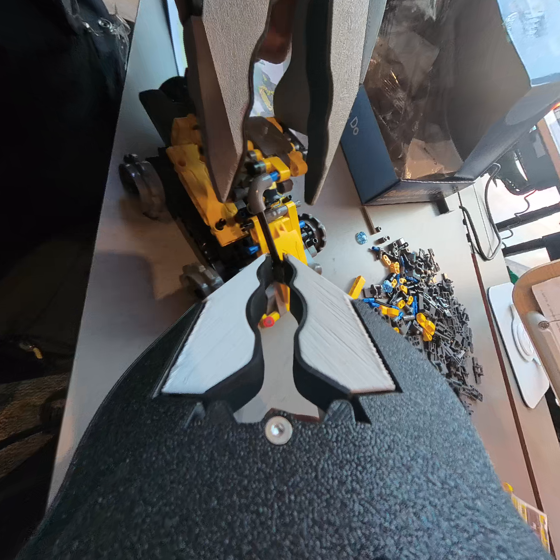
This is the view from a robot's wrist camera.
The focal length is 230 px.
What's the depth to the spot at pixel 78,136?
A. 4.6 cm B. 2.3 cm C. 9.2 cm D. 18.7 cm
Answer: D
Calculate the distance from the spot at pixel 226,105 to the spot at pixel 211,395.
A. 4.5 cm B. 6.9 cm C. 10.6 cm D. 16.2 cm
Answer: C
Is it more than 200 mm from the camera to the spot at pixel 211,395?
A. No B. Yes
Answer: A
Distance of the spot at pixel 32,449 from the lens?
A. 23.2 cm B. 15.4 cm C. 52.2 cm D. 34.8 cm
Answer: C
